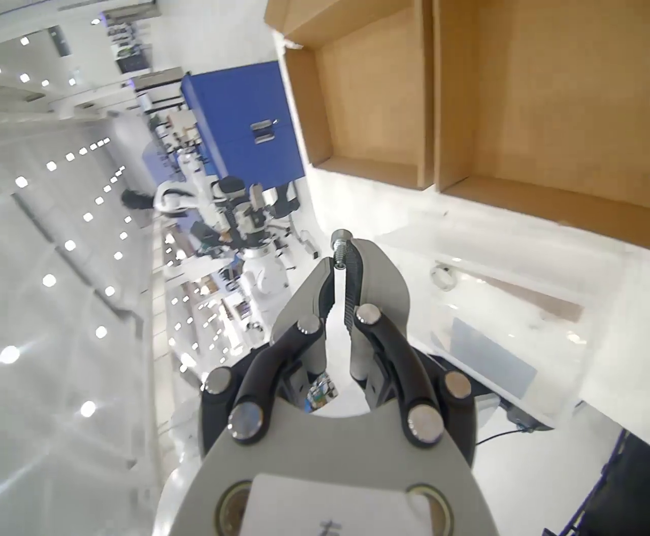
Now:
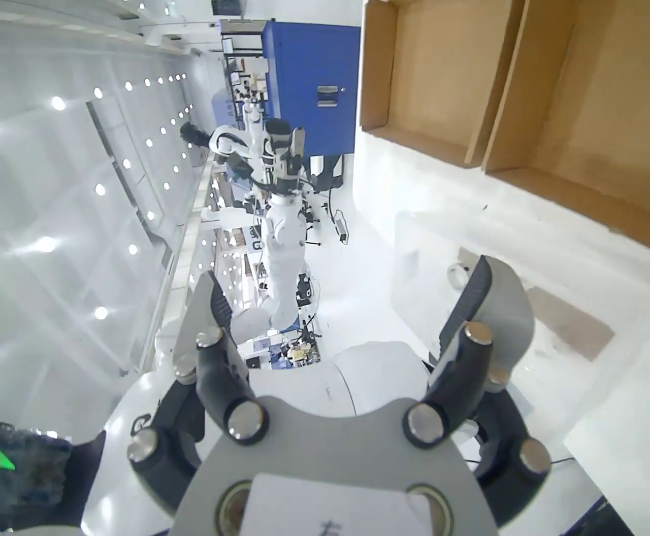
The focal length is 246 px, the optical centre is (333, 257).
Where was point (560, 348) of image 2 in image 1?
[548, 319]
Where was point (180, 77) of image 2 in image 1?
[102, 142]
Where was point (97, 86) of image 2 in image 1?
[19, 175]
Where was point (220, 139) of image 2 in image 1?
[165, 197]
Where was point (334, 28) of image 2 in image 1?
[250, 68]
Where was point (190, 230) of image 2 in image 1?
[156, 293]
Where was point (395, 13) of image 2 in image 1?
[312, 57]
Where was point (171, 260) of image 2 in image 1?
[145, 330]
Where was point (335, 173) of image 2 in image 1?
[289, 197]
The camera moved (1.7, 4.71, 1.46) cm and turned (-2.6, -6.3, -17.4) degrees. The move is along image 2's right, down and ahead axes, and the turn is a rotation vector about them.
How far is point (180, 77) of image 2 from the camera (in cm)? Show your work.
In image 1: (102, 142)
Lens distortion: too large to triangulate
Estimated depth: about 632.5 cm
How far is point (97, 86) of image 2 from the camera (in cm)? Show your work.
In image 1: (19, 175)
Lens distortion: too large to triangulate
Estimated depth: about 410.7 cm
